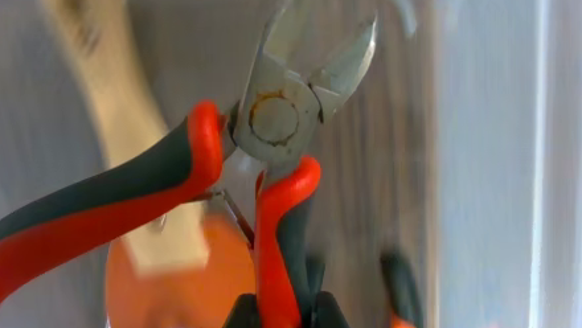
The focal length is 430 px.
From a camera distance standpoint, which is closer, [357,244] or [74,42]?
[74,42]

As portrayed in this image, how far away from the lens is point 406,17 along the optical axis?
16.5cm

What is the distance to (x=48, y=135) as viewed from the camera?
0.658 feet

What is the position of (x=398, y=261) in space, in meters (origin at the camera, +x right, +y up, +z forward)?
(0.047, -0.042, 0.186)

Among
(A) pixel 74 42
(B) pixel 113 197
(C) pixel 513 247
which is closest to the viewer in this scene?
(B) pixel 113 197

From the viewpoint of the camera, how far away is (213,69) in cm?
18.1

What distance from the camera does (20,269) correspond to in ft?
0.280

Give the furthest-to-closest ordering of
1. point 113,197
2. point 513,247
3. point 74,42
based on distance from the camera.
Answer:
point 513,247, point 74,42, point 113,197

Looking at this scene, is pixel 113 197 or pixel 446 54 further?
pixel 446 54

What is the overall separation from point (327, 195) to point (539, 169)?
0.085 metres

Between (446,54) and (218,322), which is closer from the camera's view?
(446,54)

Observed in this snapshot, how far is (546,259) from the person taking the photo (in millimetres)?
177

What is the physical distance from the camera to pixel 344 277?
191mm

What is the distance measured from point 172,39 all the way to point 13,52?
0.257ft

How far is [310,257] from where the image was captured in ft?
0.625

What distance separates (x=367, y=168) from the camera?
18.0 centimetres

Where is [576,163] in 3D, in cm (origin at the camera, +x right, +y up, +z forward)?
(11.1, 0.0, 16.7)

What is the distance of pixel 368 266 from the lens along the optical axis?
189 millimetres

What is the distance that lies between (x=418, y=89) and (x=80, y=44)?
0.427ft

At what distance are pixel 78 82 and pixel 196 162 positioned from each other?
14.0 cm

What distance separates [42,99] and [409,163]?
0.167 meters

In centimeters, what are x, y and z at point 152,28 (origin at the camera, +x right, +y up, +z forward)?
(-5.9, 5.7, 18.1)

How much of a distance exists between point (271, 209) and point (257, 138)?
0.57 inches
